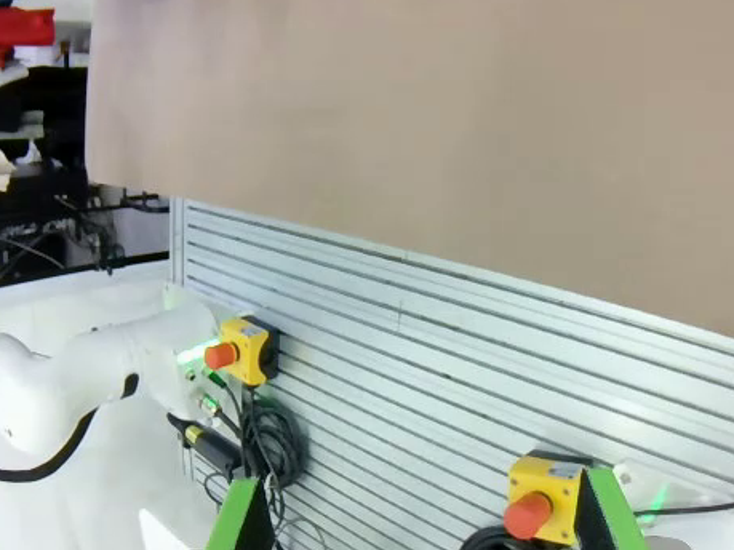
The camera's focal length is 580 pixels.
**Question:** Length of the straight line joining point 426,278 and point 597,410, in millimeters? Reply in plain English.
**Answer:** The segment joining point 426,278 and point 597,410 has a length of 241 millimeters.

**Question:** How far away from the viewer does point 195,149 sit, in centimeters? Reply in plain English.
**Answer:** Point 195,149 sits 68.6 centimeters from the camera.

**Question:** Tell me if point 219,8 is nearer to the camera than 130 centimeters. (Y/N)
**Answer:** Y

